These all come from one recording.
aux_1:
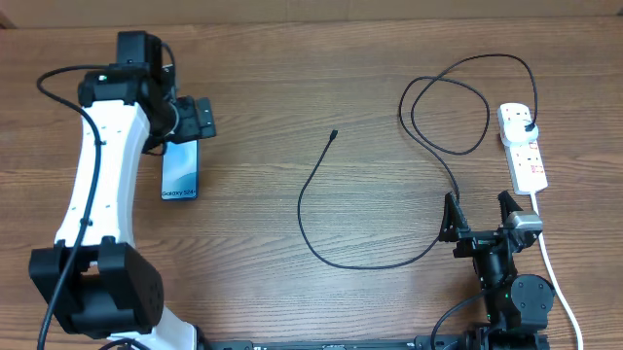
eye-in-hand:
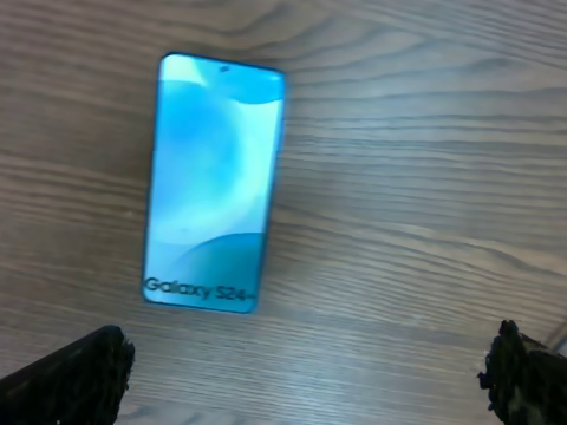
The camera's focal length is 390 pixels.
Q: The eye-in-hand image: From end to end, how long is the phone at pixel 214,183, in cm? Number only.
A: 15.6
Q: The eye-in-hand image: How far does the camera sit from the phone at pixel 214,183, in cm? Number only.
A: 23.8
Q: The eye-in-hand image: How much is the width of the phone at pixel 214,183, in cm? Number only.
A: 7.5
